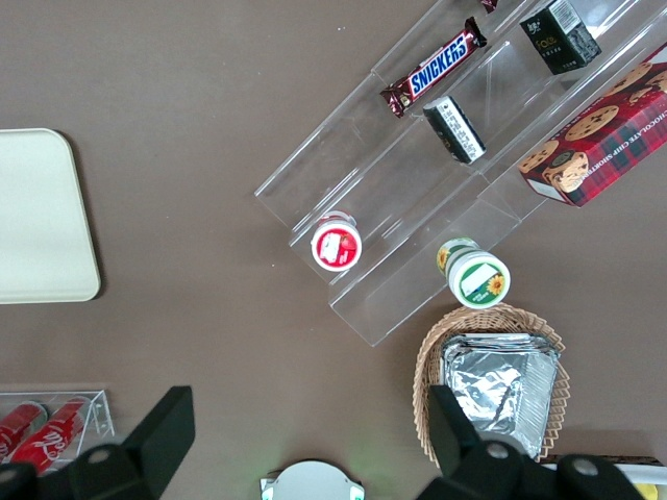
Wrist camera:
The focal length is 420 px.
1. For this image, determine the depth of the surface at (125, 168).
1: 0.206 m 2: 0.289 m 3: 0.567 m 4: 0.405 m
3
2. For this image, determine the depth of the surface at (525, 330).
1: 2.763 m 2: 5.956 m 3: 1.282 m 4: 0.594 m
4
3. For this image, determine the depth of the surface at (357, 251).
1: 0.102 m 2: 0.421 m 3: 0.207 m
2
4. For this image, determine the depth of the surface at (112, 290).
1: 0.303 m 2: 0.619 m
2
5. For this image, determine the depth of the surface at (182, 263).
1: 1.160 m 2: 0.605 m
2
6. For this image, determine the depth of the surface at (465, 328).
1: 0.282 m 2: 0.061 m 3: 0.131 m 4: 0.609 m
4
